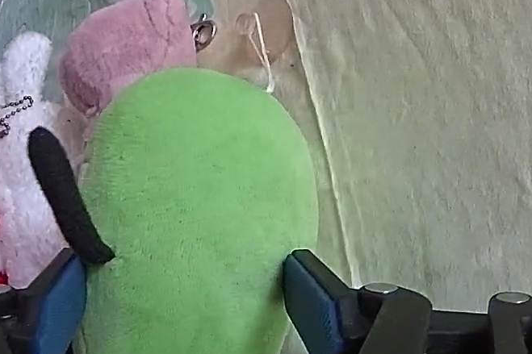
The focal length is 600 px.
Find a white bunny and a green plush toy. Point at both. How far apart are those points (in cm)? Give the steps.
White bunny: pixel (24, 240), depth ≈ 30.3 cm
Green plush toy: pixel (190, 208), depth ≈ 13.6 cm
Gap across the image ≈ 9.8 cm
Depth gap = 30.3 - 13.6 = 16.7 cm
Total distance = sqrt(gap across the image^2 + depth gap^2) = sqrt(9.8^2 + 16.7^2) = 19.4 cm
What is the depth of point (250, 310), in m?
0.130
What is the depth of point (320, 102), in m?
0.203
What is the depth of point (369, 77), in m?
0.185
